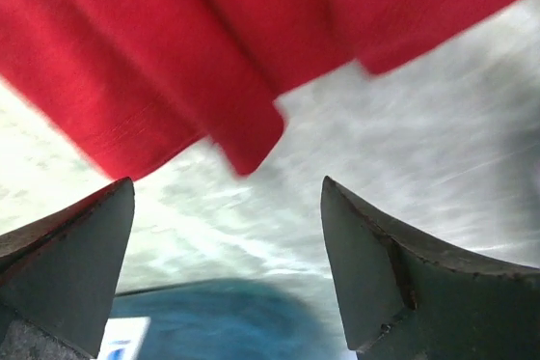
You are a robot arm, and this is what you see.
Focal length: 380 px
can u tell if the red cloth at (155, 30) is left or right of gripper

left

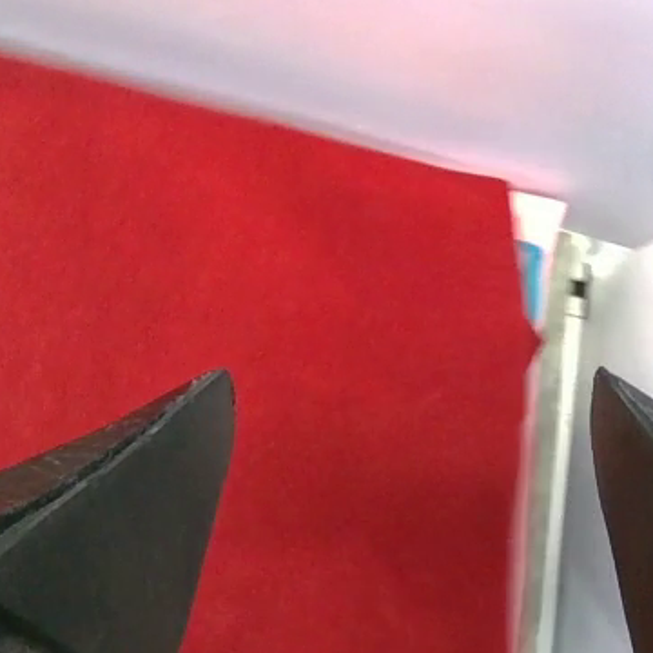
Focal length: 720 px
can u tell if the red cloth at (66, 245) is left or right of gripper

left

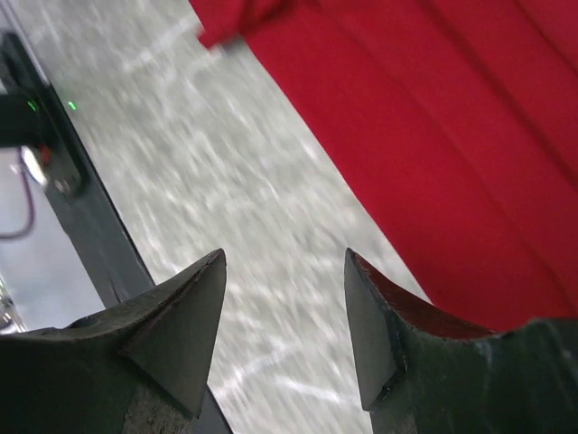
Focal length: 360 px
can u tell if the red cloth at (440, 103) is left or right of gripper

right

